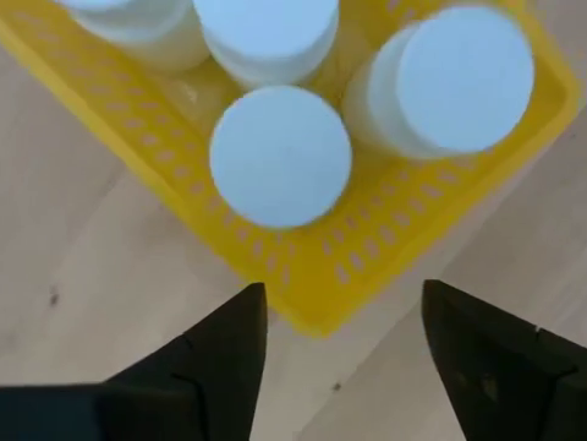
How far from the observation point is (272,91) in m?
0.10

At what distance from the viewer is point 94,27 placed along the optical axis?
11.0cm

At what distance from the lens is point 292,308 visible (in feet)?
0.42

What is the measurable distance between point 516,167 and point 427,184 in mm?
28

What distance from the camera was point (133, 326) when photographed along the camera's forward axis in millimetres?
189

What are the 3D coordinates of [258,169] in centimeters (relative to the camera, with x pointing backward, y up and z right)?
(-10.6, 1.3, -0.9)

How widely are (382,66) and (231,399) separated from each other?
0.09m

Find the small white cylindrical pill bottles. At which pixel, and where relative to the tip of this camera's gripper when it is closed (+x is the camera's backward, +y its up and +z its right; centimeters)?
(280,157), offset (0.4, 3.7, -1.7)

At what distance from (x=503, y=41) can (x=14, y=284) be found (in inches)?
8.39

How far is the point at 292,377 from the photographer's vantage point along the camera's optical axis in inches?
7.76

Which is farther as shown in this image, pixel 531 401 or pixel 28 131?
pixel 28 131

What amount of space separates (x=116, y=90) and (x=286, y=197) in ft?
0.22

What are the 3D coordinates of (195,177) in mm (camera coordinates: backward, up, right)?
(-128, 14, -32)

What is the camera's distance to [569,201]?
7.31 inches

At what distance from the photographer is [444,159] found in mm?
140

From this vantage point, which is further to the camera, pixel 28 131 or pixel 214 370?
pixel 28 131

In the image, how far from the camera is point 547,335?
0.07 metres

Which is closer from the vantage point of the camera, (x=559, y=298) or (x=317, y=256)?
(x=317, y=256)
